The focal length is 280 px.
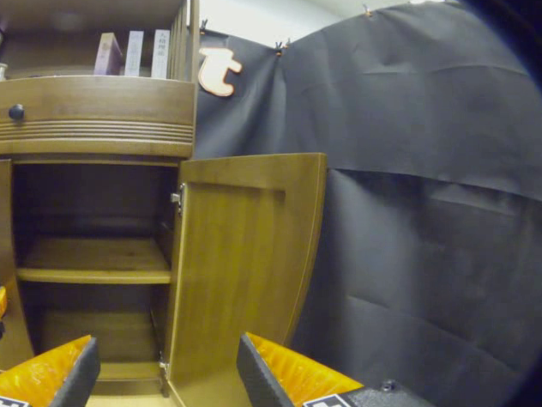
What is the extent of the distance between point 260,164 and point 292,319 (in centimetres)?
16.2

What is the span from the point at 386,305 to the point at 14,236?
94.9 centimetres

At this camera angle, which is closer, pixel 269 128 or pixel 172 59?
pixel 172 59

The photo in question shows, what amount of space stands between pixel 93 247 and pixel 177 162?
1.094 ft

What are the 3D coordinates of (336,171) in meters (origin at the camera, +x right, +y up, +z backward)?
(0.239, 0.129, -0.953)

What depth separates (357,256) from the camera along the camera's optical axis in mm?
849

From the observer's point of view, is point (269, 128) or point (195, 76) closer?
point (195, 76)

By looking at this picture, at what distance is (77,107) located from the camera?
32.2cm

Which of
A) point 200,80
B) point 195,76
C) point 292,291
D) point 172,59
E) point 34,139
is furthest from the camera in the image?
point 200,80

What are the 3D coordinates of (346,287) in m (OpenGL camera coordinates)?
(0.267, -0.294, -0.857)

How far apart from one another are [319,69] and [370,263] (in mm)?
830

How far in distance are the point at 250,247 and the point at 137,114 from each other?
0.972ft

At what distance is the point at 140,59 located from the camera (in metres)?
0.546

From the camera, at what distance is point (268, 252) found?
25.0cm

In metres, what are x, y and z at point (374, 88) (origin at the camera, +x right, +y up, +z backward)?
(0.393, 0.434, -0.822)

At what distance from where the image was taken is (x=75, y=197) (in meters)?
0.622

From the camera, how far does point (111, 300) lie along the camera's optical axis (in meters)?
0.713

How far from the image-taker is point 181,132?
0.414m

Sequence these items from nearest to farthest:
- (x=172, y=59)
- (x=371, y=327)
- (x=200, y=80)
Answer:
(x=172, y=59)
(x=371, y=327)
(x=200, y=80)

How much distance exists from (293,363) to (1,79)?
0.934 m

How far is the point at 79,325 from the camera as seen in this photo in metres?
0.555

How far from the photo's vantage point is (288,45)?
1156mm

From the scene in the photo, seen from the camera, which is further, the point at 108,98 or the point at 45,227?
the point at 45,227
